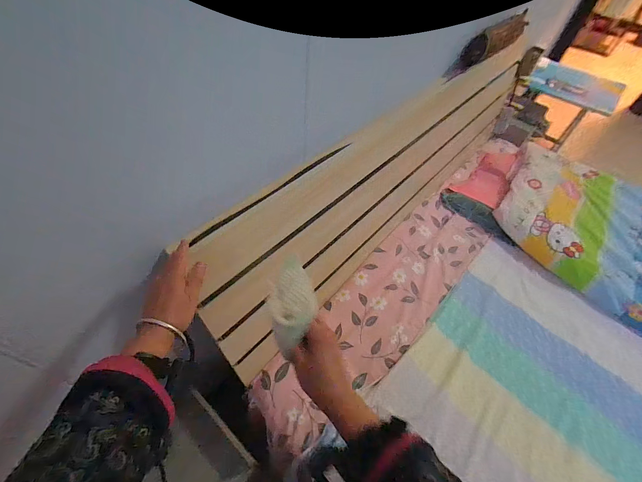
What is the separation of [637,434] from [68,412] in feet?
3.93

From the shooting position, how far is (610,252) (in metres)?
1.02

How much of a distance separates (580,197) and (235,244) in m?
1.24

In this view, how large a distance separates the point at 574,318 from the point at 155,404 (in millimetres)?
1148

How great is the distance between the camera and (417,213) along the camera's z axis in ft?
3.76

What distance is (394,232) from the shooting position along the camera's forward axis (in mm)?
1070

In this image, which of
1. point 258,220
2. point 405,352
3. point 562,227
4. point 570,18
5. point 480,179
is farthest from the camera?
point 570,18

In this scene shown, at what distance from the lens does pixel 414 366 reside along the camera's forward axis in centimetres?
82.6

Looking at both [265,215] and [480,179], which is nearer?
[265,215]

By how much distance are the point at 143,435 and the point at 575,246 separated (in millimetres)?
1230

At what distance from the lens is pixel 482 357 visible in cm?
85.7

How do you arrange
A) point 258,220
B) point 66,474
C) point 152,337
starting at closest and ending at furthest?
point 66,474
point 152,337
point 258,220

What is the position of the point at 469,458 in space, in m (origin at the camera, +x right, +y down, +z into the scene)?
(0.351, 0.514, 0.714)

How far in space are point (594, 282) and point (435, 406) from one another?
0.71 meters

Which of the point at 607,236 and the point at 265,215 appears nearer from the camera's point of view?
the point at 265,215

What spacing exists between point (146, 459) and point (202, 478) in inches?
21.91

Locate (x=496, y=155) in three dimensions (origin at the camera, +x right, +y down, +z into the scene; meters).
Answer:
(0.766, -0.372, 1.318)

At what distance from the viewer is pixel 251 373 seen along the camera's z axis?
81.4 cm

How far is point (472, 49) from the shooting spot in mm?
964

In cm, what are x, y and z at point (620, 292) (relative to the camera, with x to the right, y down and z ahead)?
(93.4, 15.9, 94.1)

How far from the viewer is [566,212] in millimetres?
1096

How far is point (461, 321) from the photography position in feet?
2.99
